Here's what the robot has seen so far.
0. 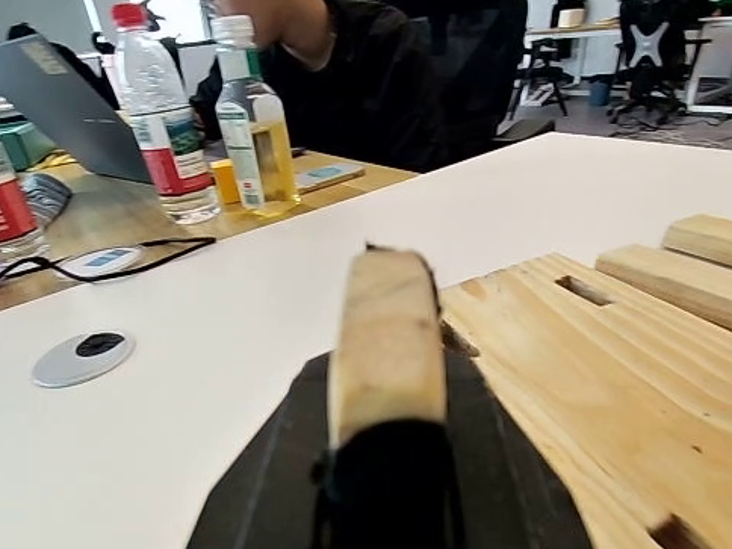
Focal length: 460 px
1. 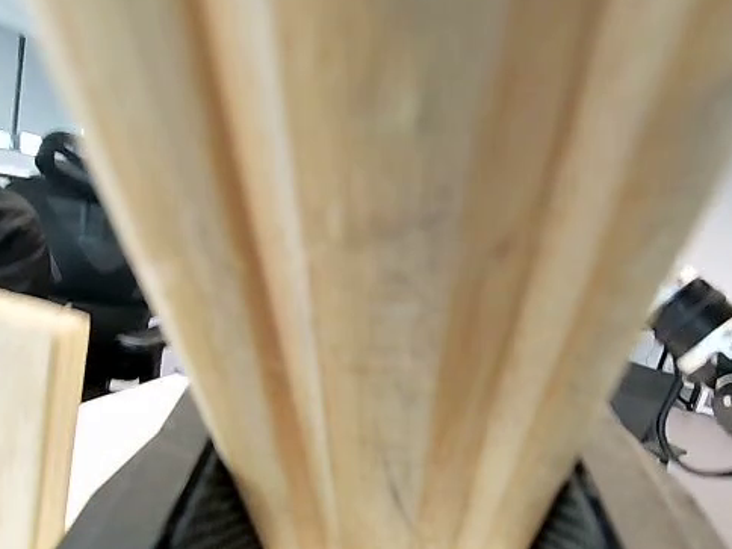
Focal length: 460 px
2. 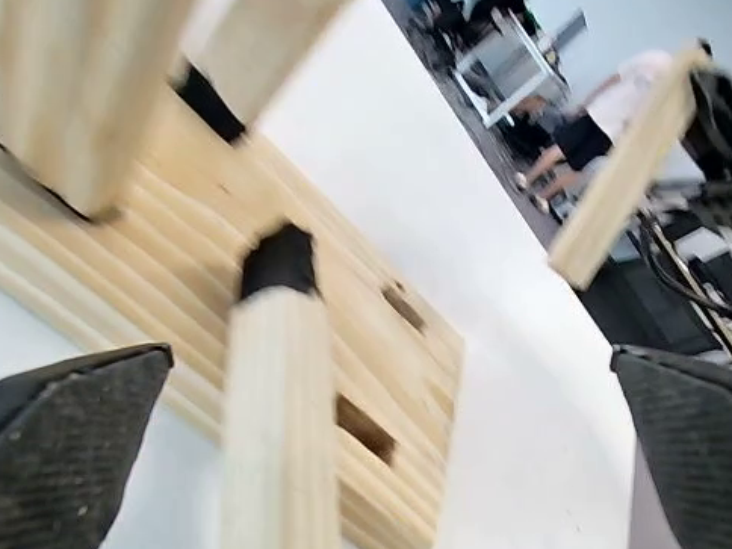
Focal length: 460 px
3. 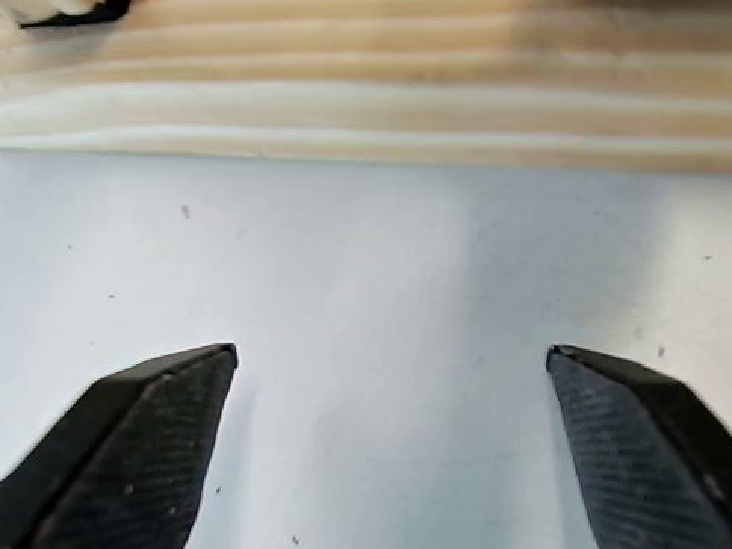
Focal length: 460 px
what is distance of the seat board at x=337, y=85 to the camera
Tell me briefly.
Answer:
It's roughly 4.6 inches from the lens.
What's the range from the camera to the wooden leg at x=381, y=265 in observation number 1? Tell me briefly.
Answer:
Close to 1.7 inches.
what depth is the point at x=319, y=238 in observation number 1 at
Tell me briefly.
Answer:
I'd estimate 1.7 inches.
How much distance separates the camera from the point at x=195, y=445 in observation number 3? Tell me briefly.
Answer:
Depth: 3.2 inches.
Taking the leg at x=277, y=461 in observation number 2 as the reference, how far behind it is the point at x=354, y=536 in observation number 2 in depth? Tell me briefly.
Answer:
My estimate is 2.3 inches.
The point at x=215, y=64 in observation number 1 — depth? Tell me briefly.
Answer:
Somewhere near 1.5 inches.
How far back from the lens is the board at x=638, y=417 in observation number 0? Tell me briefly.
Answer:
Somewhere near 5.8 inches.
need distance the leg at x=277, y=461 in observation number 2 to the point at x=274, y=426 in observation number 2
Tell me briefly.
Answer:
Close to 0.4 inches.
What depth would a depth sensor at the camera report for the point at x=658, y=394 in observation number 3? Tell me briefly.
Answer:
It's about 2.5 inches away.
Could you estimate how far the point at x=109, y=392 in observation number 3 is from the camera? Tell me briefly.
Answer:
Estimated at 2.7 inches.
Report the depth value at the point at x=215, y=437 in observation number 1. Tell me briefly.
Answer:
About 2.3 inches from the camera.
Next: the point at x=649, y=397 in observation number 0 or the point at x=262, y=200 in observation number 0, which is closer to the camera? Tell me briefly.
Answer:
The point at x=649, y=397 in observation number 0 is nearer the lens.
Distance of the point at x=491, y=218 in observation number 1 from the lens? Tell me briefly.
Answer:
About 1.6 inches.
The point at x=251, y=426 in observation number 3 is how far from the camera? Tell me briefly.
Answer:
It's about 4.5 inches away.
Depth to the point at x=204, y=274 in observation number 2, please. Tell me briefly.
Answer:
It's roughly 7.0 inches from the lens.
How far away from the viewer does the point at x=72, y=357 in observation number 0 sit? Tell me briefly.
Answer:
Approximately 10.4 inches.
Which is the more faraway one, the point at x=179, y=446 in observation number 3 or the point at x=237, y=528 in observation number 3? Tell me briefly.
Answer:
The point at x=237, y=528 in observation number 3 is the more distant one.
